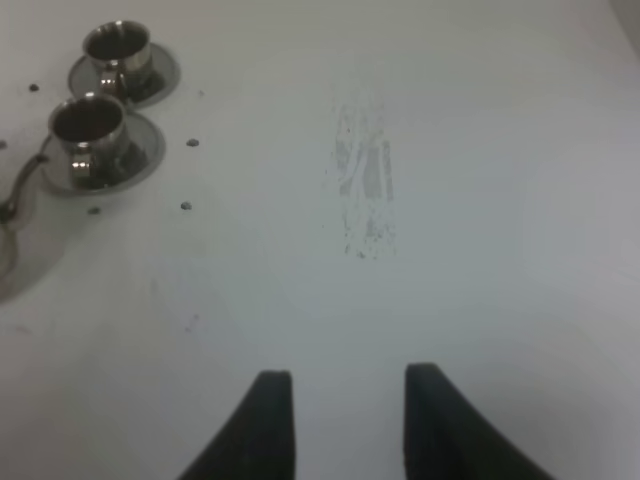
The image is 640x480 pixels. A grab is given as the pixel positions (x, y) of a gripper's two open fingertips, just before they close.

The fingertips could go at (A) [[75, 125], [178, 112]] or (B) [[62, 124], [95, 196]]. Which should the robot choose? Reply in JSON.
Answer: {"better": "B", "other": "slips"}

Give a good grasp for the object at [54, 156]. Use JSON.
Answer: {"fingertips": [[36, 166], [152, 142]]}

